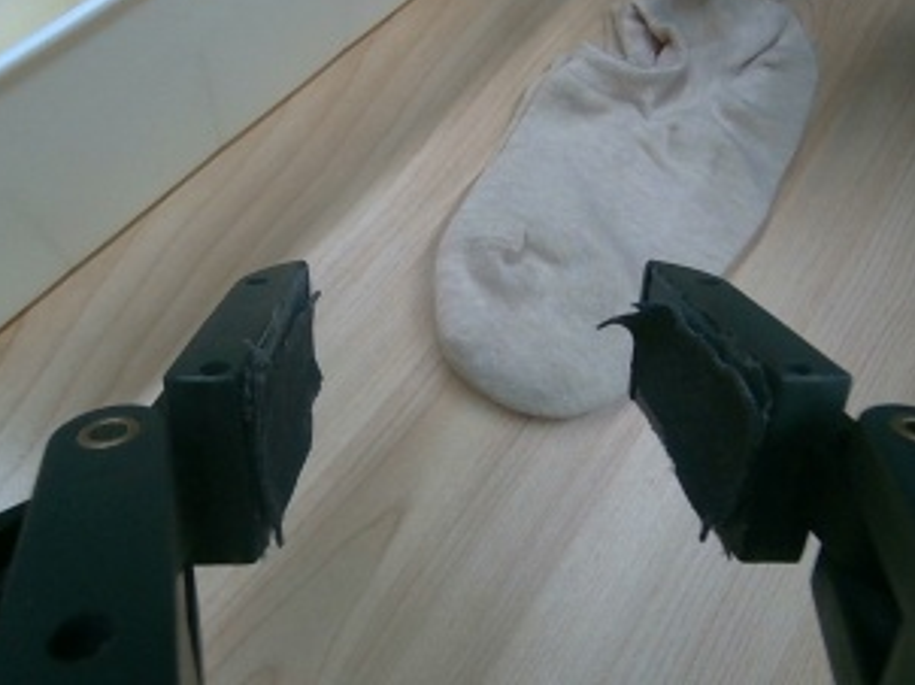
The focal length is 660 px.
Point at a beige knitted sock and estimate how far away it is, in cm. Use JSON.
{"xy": [631, 177], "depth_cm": 22.4}
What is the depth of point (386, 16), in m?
0.23
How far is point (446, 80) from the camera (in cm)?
23.1
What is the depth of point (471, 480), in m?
0.18
